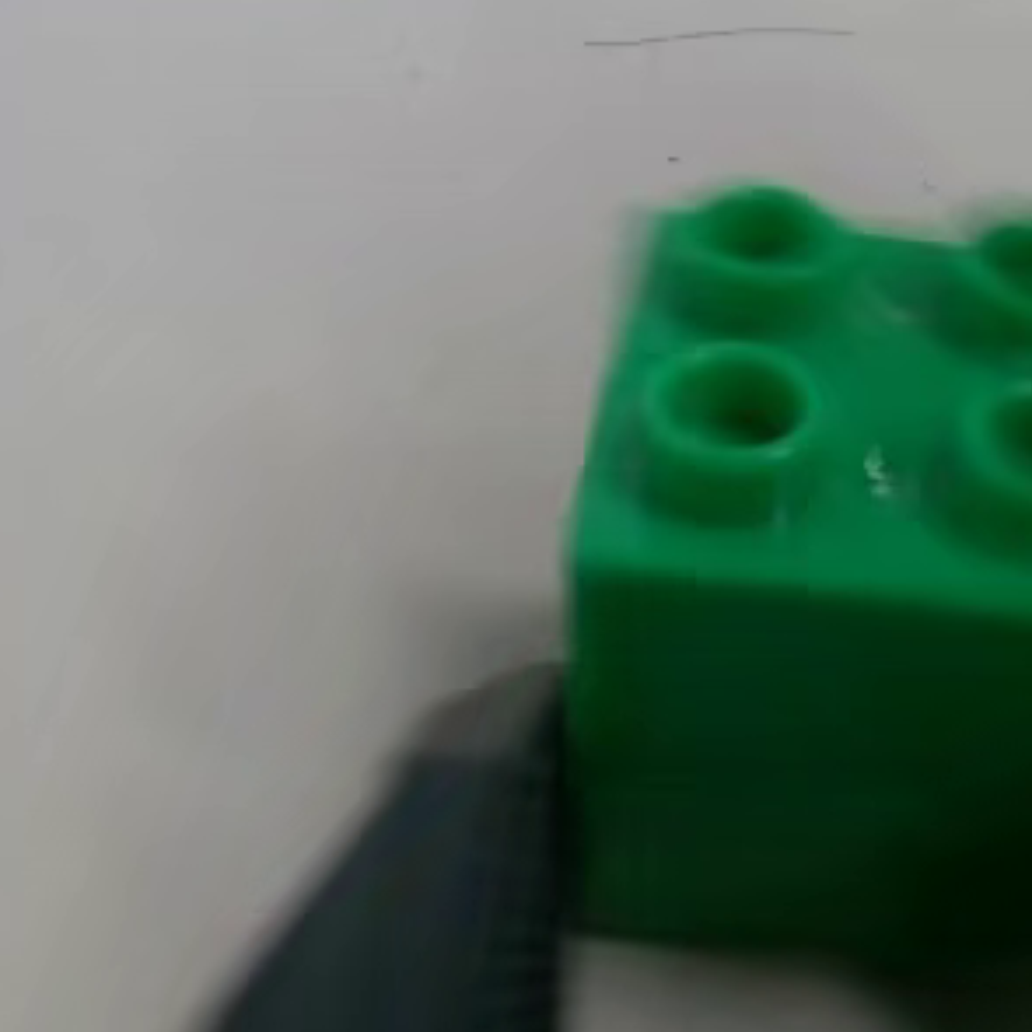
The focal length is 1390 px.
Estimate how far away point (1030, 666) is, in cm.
7.7
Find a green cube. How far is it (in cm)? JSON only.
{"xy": [886, 564], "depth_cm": 7.5}
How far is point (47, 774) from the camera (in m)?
0.11
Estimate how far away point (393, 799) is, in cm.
8.0
